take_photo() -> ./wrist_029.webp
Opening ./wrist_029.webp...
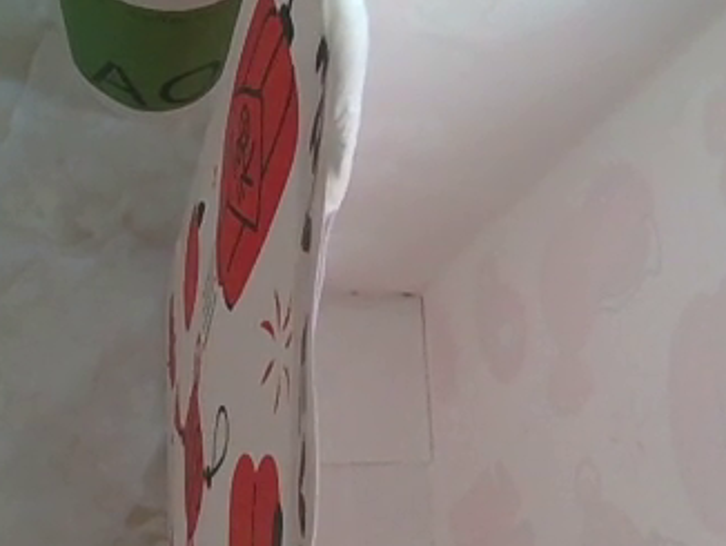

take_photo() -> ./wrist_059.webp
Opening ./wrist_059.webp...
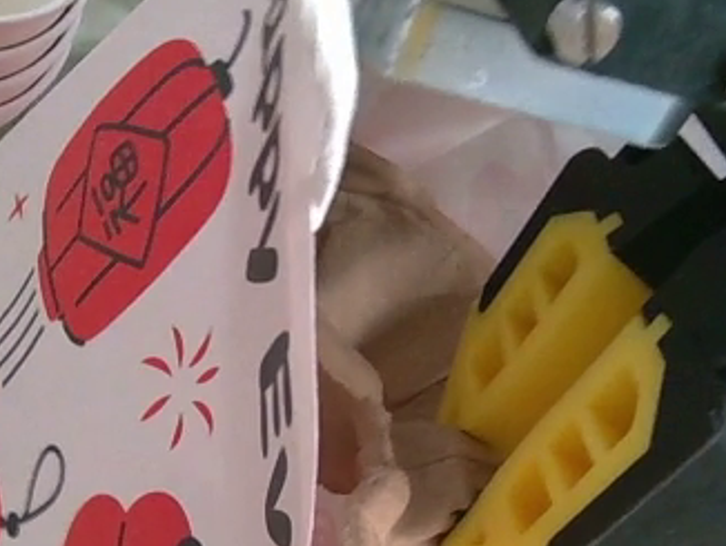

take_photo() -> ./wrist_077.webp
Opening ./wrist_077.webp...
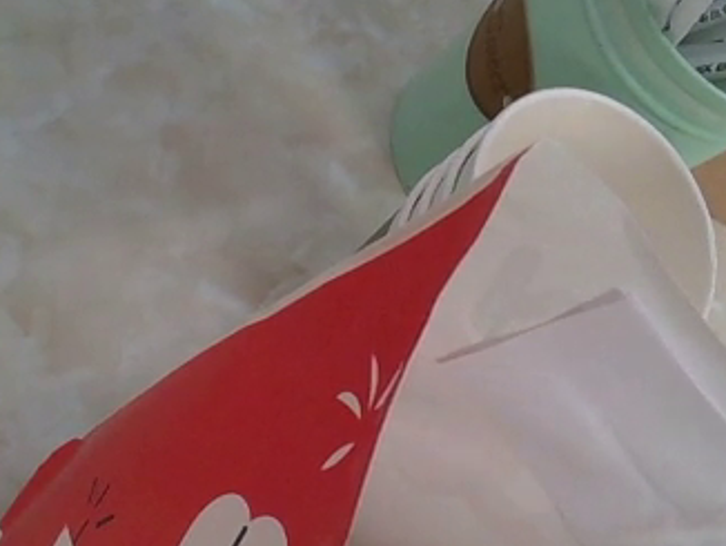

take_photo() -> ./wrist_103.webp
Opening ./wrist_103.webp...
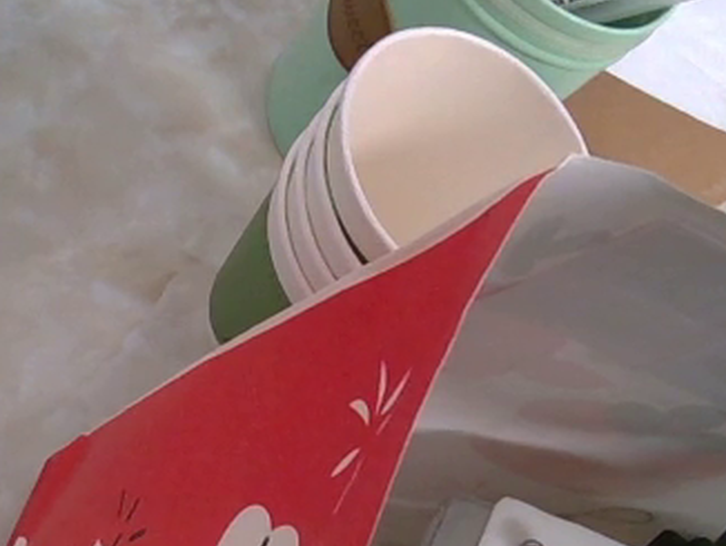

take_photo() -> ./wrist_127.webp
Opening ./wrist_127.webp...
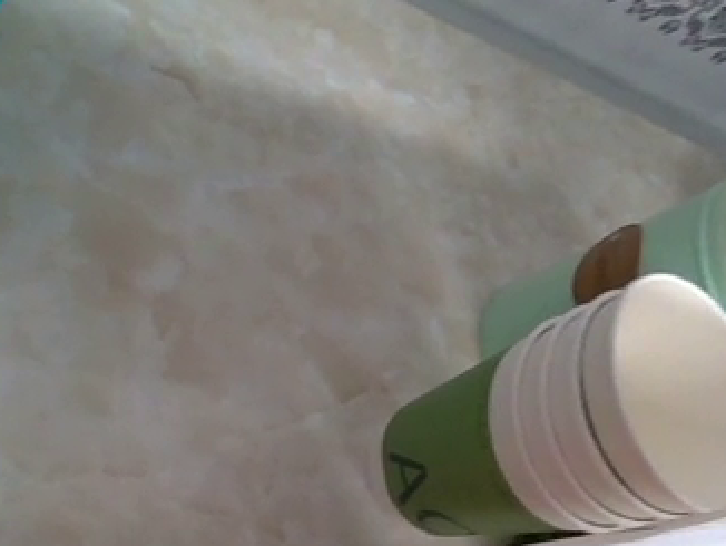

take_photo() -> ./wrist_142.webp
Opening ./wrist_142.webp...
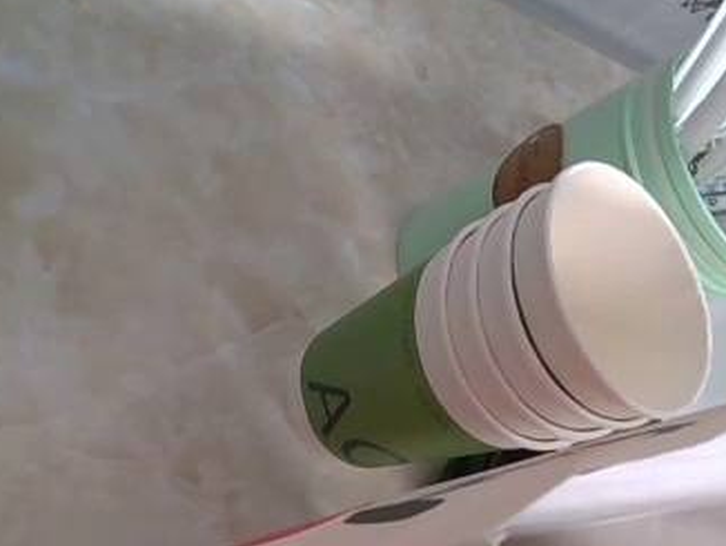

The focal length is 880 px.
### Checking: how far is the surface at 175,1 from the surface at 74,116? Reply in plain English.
Estimated: 9.2 cm.

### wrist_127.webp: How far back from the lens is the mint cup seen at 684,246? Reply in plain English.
Close to 39.9 cm.

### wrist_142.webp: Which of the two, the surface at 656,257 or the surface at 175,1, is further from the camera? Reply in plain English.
The surface at 175,1 is the farther one.

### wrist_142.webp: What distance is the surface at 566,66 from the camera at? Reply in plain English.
Roughly 64.9 cm from the viewpoint.

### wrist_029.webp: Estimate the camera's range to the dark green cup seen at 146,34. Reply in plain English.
That's 30.9 cm.

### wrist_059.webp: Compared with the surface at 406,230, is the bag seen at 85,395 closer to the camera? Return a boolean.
true

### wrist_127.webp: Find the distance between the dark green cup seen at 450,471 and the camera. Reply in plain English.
Maybe 35.8 cm.

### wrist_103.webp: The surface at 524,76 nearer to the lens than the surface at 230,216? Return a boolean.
true

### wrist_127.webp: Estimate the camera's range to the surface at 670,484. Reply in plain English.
The depth is 28.9 cm.

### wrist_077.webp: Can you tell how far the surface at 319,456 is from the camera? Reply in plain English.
Its depth is about 9.5 cm.

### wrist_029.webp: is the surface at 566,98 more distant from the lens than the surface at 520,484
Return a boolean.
false

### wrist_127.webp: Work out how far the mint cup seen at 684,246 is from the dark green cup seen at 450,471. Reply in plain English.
Just about 14.5 cm.

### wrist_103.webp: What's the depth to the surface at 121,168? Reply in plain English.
Maybe 37.9 cm.

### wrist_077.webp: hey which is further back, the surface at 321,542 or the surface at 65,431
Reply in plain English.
My answer is the surface at 65,431.

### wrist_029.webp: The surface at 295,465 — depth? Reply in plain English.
Roughly 10.2 cm from the viewpoint.

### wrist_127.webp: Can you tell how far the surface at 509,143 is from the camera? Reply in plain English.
It's 56.9 cm away.

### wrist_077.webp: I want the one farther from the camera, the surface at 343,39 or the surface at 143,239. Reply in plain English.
It's the surface at 343,39.

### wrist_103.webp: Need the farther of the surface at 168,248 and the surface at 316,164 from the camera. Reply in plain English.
The farther one is the surface at 168,248.

